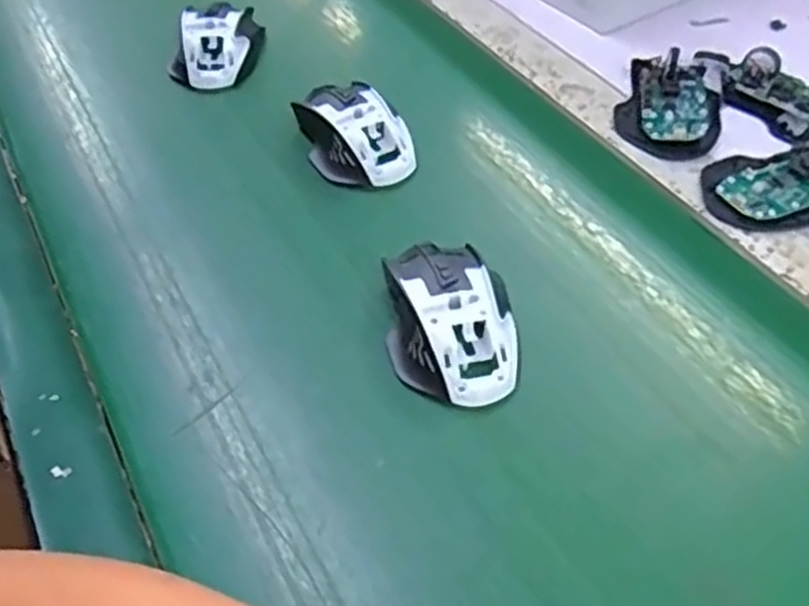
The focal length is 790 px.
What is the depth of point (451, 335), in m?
0.45
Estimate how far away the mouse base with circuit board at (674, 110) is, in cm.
60.2
